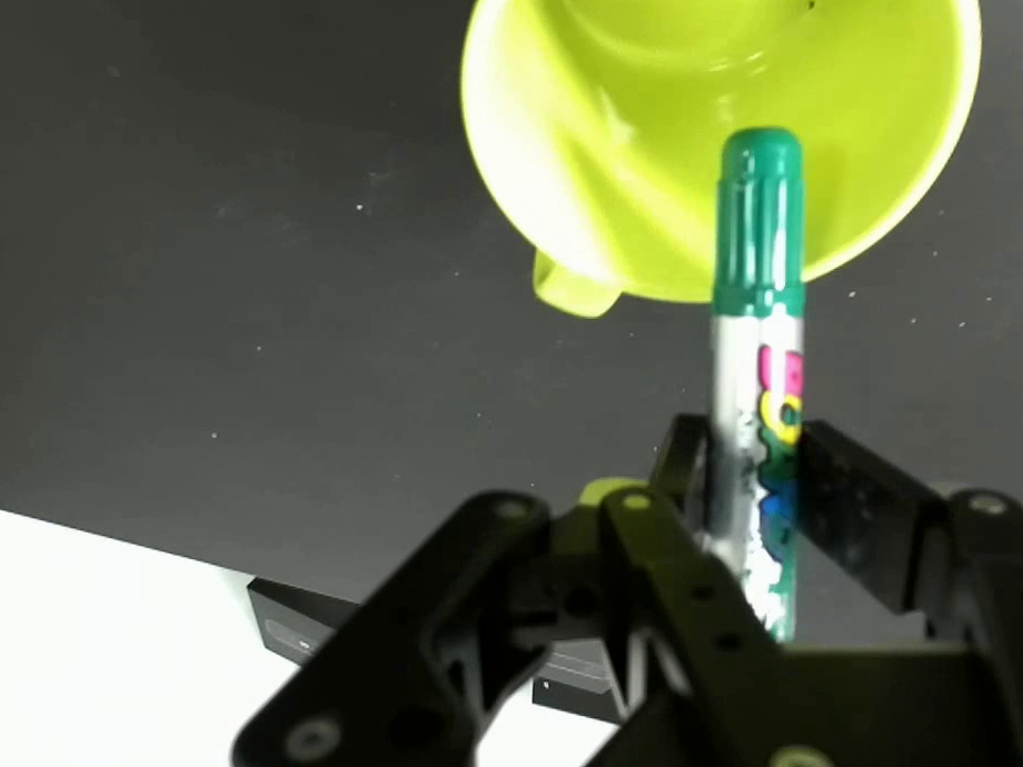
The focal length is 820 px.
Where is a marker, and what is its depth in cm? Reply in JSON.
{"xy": [758, 292], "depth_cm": 15.0}
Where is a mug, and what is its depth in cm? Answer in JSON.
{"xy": [629, 59], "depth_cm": 22.3}
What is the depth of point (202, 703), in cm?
81.9
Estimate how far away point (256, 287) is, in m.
0.30
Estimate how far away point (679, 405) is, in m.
0.34
